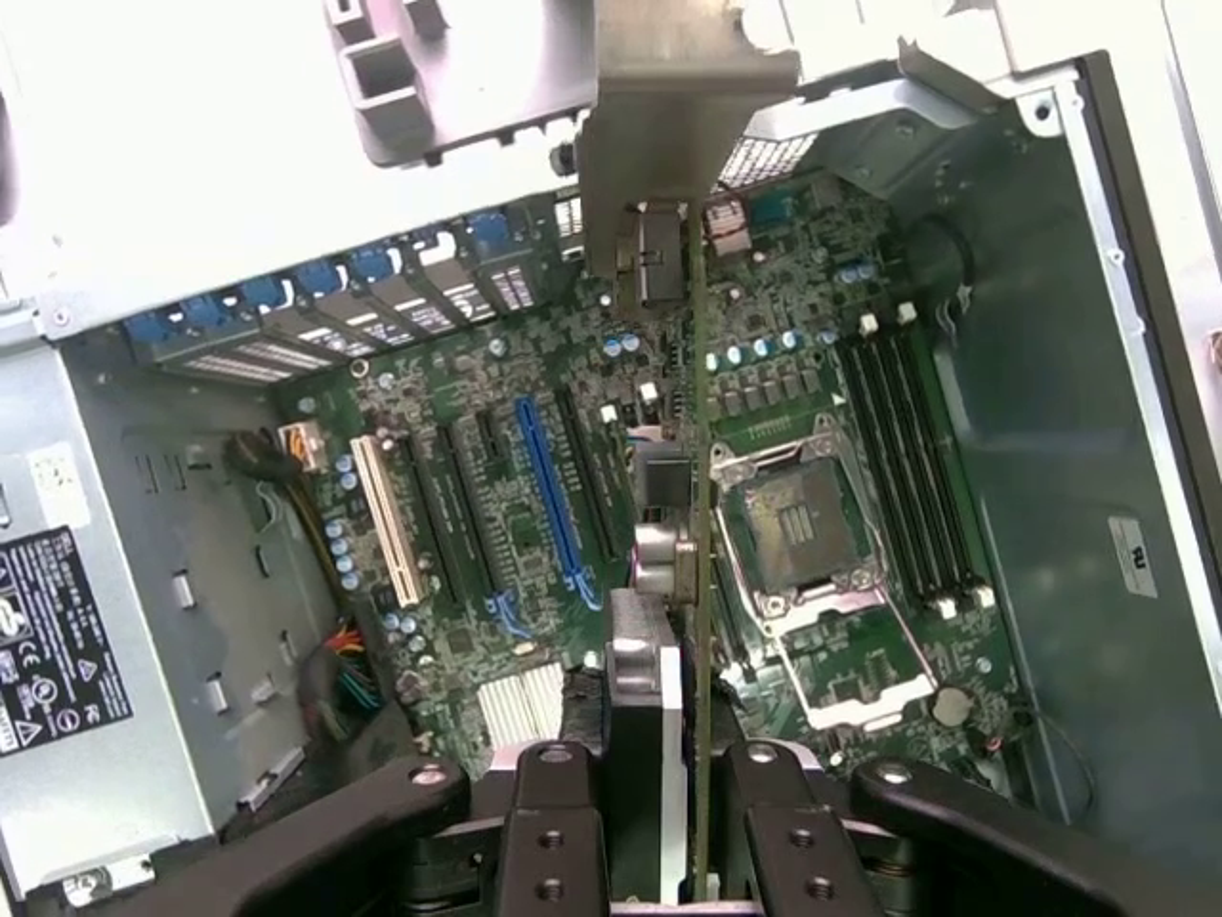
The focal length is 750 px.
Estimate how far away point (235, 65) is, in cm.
38.8
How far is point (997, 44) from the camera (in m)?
0.234
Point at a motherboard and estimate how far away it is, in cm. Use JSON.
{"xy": [468, 453], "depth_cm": 37.9}
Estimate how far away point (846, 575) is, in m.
0.382
